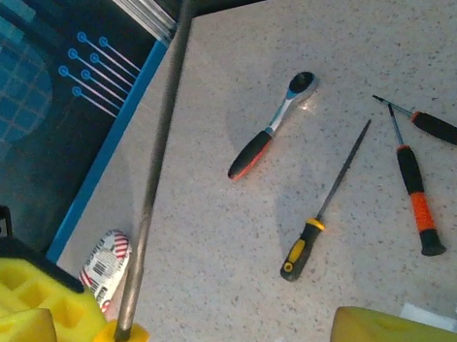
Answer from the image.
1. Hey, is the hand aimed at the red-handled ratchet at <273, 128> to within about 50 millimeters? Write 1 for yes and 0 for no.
0
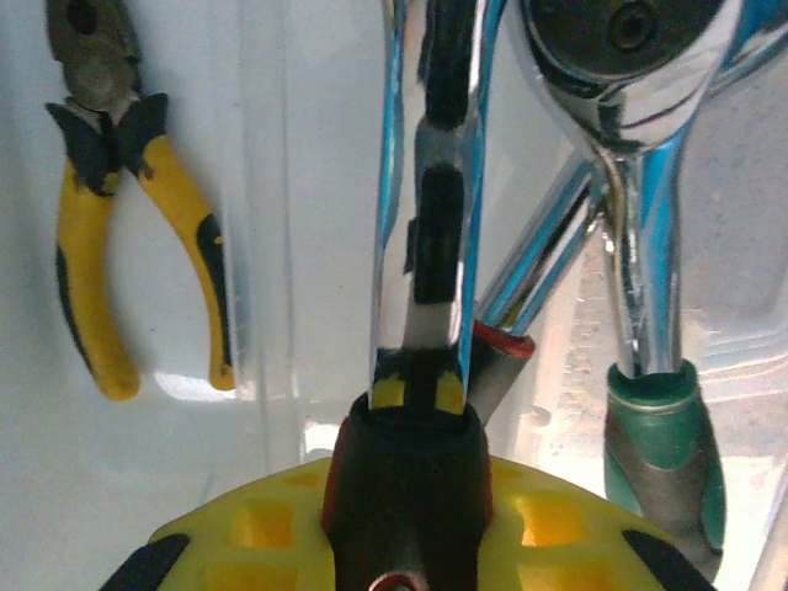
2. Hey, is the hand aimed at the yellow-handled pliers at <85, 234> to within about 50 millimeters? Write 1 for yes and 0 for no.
0
